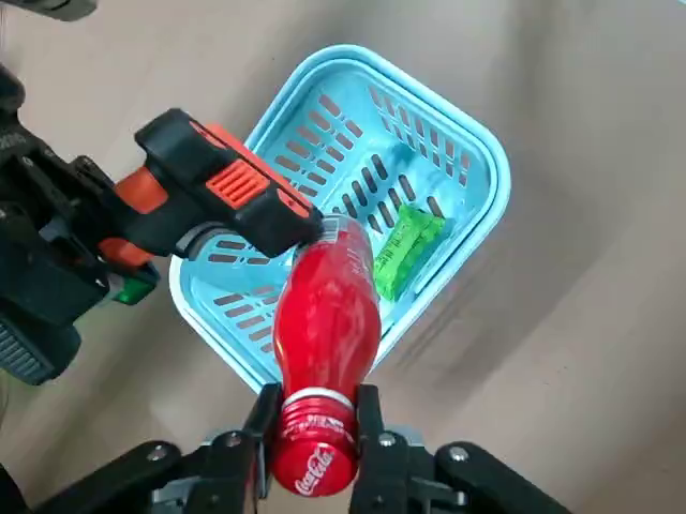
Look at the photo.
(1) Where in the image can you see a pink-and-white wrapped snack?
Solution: I don't see the pink-and-white wrapped snack anywhere in the frame.
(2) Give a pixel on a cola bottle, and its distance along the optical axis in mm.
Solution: 324,311, 163 millimeters
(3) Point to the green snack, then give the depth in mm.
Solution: 404,248, 504 millimeters
